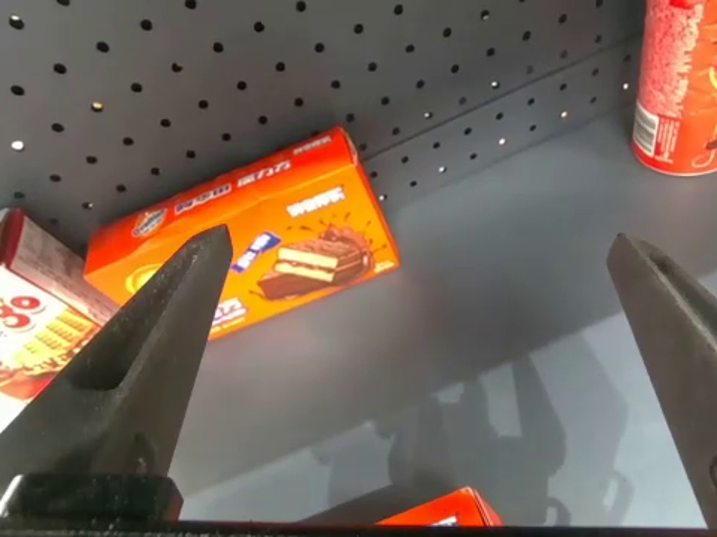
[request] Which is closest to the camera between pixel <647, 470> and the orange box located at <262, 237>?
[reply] Pixel <647, 470>.
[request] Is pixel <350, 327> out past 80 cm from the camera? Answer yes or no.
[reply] No.
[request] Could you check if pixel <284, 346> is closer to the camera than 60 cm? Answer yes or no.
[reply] Yes.
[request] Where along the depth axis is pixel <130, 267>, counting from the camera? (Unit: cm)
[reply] ~28.4 cm.
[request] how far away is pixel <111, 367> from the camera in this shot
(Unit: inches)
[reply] ~3.2 in.
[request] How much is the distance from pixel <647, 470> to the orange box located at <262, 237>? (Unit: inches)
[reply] ~9.3 in.
